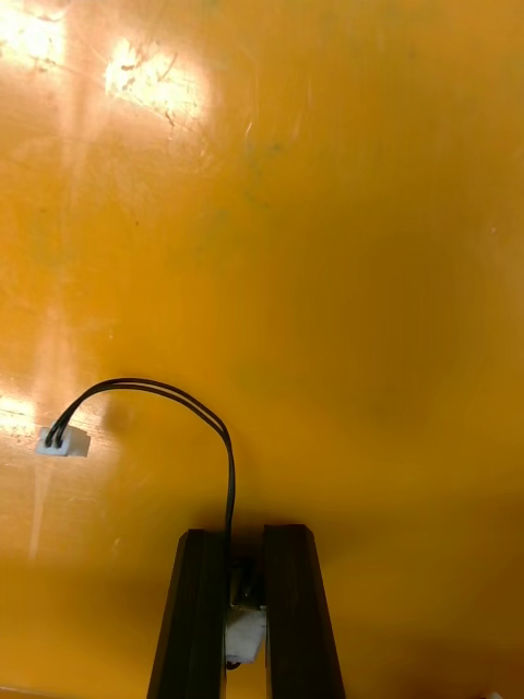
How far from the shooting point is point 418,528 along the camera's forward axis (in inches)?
3.80

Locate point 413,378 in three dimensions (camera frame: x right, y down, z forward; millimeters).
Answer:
(31, 8, 82)

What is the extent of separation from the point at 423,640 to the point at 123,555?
81 mm

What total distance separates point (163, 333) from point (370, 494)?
0.185 feet

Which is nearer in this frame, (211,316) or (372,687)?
(211,316)

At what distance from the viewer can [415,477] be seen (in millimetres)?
91

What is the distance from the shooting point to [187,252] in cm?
7.4

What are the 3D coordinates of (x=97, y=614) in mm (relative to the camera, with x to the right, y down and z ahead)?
(-40, 71, 109)

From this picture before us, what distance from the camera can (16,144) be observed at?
67 mm

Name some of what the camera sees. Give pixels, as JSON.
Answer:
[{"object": "black cable", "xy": [164, 391]}]

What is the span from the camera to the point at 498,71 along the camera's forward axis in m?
0.063

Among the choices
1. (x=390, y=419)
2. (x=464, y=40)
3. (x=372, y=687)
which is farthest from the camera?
(x=372, y=687)

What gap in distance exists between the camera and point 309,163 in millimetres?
68

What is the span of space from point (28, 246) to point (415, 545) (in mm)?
103

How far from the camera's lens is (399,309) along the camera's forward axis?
3.04 inches

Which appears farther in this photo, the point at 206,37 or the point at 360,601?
the point at 360,601

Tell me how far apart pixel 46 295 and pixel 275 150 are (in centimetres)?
4.7

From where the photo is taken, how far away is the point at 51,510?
9.6 centimetres
